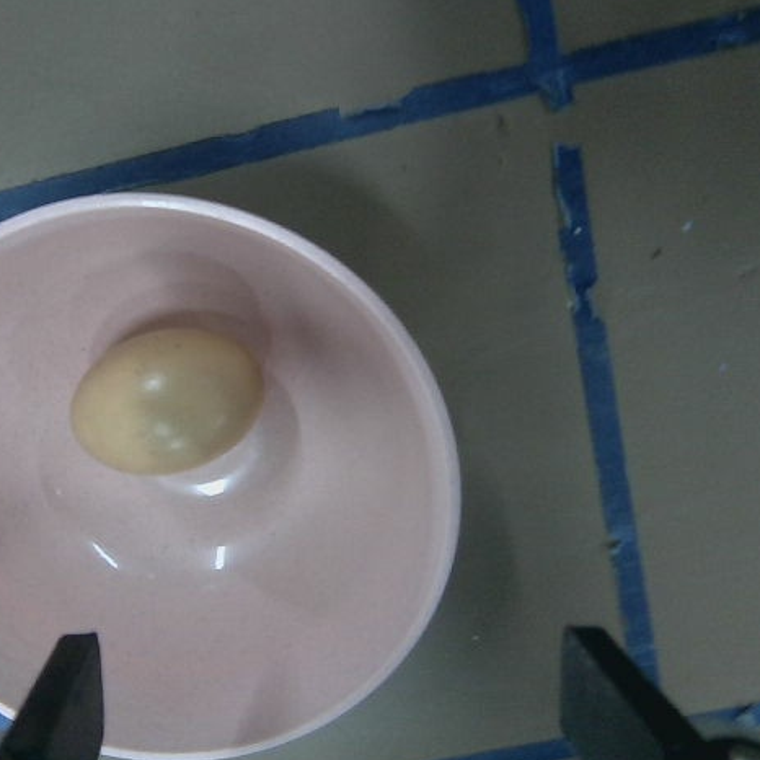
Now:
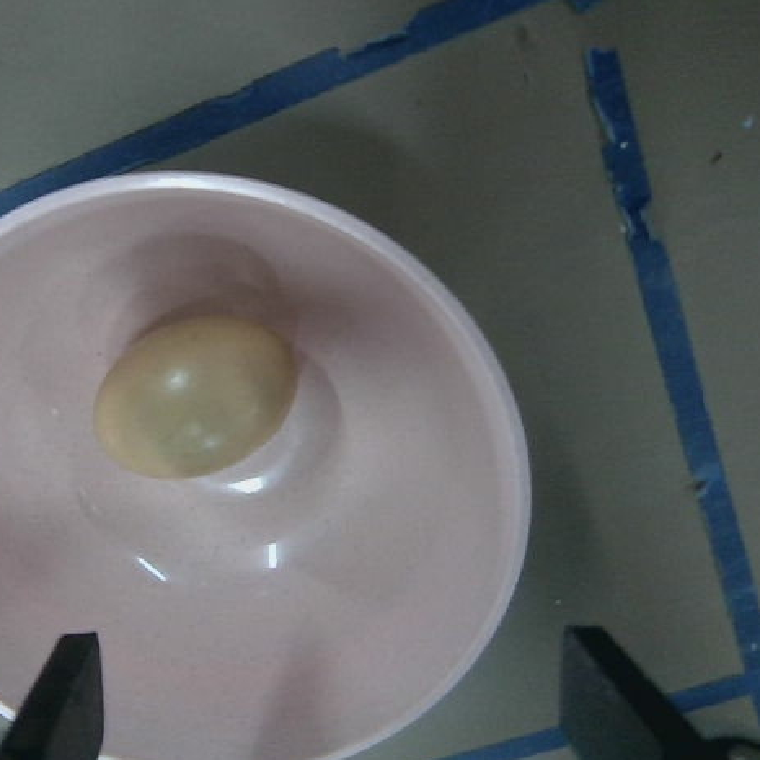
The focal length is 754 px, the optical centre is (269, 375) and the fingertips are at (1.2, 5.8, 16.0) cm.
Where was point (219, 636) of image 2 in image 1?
[159, 628]
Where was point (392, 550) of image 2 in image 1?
[330, 565]
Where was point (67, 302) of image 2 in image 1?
[62, 298]
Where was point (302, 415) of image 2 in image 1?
[263, 431]
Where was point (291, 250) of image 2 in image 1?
[274, 279]
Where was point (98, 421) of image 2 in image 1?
[75, 411]
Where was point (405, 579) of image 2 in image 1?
[338, 593]
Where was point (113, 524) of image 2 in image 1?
[73, 509]
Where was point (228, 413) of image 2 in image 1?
[197, 420]
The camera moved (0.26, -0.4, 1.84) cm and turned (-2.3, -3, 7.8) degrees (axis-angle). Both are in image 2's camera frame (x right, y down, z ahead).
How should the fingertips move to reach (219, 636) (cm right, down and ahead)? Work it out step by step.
Match in image 1: (159, 628)
Lens distortion: small
Without the rotation = (159, 628) rotated by (2.3, 3, -7.8) degrees = (233, 603)
Shift in y = 603 - 636 = -33 px
Pixels from centre = 603 - 375 = 228 px
Depth = (focal length * move down - pixels from centre * move ahead) / shift = (754 * (-0.4) - 228 * 1.84) / (-33) = (-301.6 - 419.52) / (-33) = -721.12 / (-33) = 21.9 cm
Right of the camera = (x - centre x) * depth / focal length = (219 - 269) * 21.9 / 754 = -1.5 cm
Down from the camera = (y - centre y) * depth / focal length = (636 - 375) * 21.9 / 754 = 7.6 cm
Offset = (right, down, depth) - fingertips = (-1.5, 7.6, 21.9) - (1.2, 5.8, 16.0) = (-2.7, 1.8, 5.9) cm
If I closed now, would that point be between the fingertips? no
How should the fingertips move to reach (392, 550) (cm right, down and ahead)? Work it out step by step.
Match in image 1: (330, 565)
Lens distortion: small
Without the rotation = (330, 565) rotated by (2.3, 3, -7.8) degrees = (392, 522)
Shift in y = 522 - 550 = -28 px
Pixels from centre = 522 - 375 = 147 px
Depth = (focal length * move down - pixels from centre * move ahead) / shift = (754 * (-0.4) - 147 * 1.84) / (-28) = (-301.6 - 270.48) / (-28) = -572.08 / (-28) = 20.4 cm
Right of the camera = (x - centre x) * depth / focal length = (392 - 269) * 20.4 / 754 = 3.3 cm
Down from the camera = (y - centre y) * depth / focal length = (550 - 375) * 20.4 / 754 = 4.7 cm
Offset = (right, down, depth) - fingertips = (3.3, 4.7, 20.4) - (1.2, 5.8, 16.0) = (2.1, -1.1, 4.4) cm
If I closed now, would that point be between the fingertips? no
